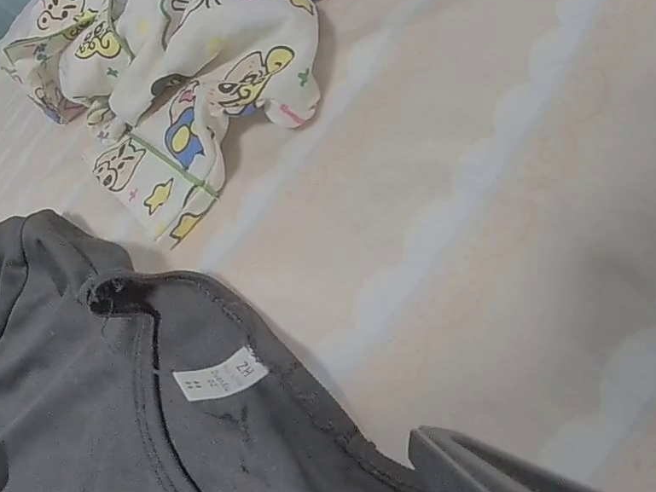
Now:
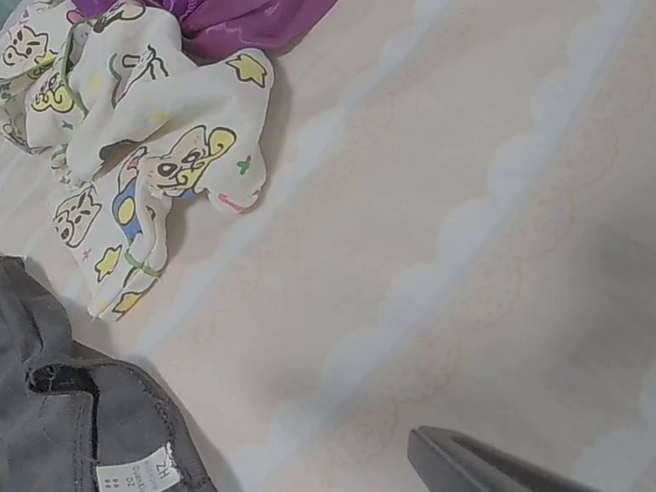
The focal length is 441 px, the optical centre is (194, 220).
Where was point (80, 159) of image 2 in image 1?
[127, 100]
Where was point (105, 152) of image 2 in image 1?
[156, 86]
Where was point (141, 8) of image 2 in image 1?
out of view
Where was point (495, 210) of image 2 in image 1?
[540, 89]
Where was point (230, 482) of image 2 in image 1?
[320, 370]
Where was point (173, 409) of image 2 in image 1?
[248, 312]
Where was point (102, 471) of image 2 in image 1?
[179, 379]
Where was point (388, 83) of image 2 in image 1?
[426, 8]
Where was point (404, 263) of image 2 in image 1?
[467, 142]
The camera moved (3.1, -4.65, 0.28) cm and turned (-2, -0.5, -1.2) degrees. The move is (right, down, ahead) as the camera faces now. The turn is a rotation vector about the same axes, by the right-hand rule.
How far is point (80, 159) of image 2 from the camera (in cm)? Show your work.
Match in image 1: (127, 100)
Lens distortion: small
With the camera's turn undone = (127, 100) rotated by (2, 0.5, 1.2) degrees = (133, 82)
Parallax in y = 82 - 159 = -77 px
Pixels from centre = 82 - 220 = -138 px
Depth = (focal length × move down - pixels from centre × move ahead) / parallax = (441 × (-4.65) - (-138) × 0.28) / (-77) = (-2050.65 - (-38.64)) / (-77) = -2012.01 / (-77) = 26.1 cm
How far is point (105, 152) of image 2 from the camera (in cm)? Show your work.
Match in image 1: (156, 86)
Lens distortion: small
With the camera's turn undone = (156, 86) rotated by (2, 0.5, 1.2) degrees = (162, 68)
Parallax in y = 68 - 152 = -84 px
Pixels from centre = 68 - 220 = -152 px
Depth = (focal length × move down - pixels from centre × move ahead) / parallax = (441 × (-4.65) - (-152) × 0.28) / (-84) = (-2050.65 - (-42.56)) / (-84) = -2008.09 / (-84) = 23.9 cm
